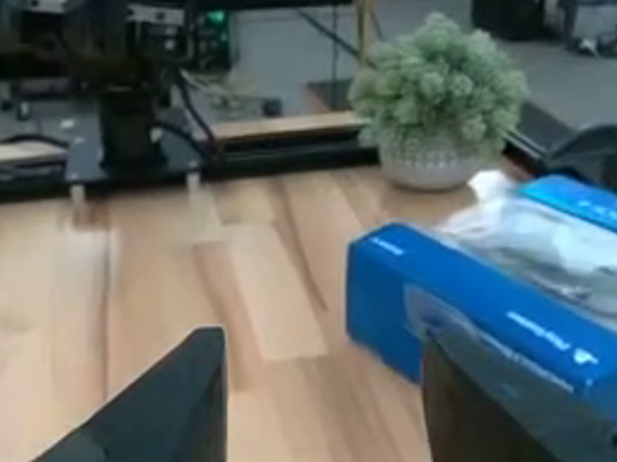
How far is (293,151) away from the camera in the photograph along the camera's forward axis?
779 millimetres

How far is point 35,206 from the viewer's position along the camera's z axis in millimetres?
698

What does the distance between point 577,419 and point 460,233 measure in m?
0.42

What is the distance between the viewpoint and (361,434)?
1.340 ft

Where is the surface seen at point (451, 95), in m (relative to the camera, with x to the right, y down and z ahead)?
(0.113, -0.109, 0.633)

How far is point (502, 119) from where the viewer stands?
0.65 meters

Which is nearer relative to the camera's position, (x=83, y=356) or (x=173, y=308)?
(x=83, y=356)

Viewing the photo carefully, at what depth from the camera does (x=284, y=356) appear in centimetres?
47.4

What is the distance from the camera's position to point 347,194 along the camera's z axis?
2.327ft

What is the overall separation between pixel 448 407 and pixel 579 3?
5.33 m

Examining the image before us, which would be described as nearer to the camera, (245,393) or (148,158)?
(245,393)

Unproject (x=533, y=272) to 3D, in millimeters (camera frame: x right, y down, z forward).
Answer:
(124, 23, 444)

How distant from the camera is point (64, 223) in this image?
66.2 centimetres

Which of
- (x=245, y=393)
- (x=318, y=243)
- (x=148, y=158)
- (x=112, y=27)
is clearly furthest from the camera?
(x=148, y=158)

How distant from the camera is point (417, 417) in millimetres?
423

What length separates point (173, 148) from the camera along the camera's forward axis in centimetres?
75.5

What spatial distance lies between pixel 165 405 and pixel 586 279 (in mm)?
391

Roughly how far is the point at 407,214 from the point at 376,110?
0.09m

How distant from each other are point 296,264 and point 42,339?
19.0 cm

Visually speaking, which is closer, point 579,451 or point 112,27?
point 579,451

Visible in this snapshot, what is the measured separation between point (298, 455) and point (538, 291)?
148mm

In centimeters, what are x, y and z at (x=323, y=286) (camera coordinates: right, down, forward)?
(0.9, 3.9, 55.5)

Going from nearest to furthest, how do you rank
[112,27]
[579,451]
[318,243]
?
1. [579,451]
2. [112,27]
3. [318,243]
